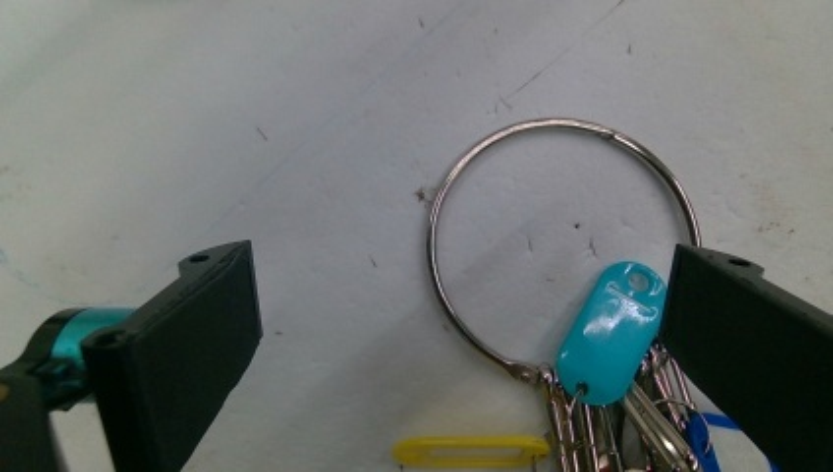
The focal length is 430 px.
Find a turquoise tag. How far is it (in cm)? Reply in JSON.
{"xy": [611, 331], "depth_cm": 12.8}
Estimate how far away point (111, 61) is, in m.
0.141
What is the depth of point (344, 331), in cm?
13.9
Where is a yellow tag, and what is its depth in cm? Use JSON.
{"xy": [472, 449], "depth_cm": 13.4}
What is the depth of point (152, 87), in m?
0.140
